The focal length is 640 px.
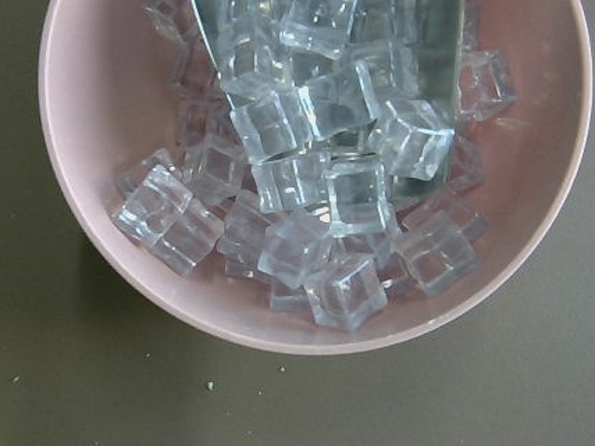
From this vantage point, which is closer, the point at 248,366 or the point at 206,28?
the point at 206,28

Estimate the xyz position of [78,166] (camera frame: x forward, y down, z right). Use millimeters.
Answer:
(245, -22, -85)

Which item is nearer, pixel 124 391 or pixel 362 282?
pixel 362 282

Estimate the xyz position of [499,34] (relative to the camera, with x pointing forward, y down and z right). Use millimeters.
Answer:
(289, -81, 86)

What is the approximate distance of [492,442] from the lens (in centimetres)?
33.2

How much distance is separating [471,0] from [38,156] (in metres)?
0.221

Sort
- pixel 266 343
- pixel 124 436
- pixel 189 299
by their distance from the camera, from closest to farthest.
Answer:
pixel 266 343 < pixel 189 299 < pixel 124 436

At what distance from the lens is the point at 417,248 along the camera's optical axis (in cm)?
26.3

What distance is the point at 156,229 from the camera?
0.846 ft

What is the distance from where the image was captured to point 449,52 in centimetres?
24.9

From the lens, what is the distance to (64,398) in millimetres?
317

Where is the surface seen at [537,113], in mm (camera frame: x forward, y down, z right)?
(274, -44, 97)

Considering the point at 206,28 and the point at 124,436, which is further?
the point at 124,436

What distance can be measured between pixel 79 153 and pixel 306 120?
90 millimetres

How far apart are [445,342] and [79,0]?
0.234 meters

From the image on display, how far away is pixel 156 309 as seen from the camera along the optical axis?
1.063 ft

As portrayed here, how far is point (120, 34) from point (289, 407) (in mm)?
197

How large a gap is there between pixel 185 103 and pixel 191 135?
0.020 meters

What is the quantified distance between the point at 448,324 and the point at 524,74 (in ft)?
0.417

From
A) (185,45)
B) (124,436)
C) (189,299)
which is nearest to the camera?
(189,299)

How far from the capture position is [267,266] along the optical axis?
0.850 ft

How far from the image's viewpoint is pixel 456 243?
26.0cm

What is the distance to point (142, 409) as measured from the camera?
31.9 centimetres
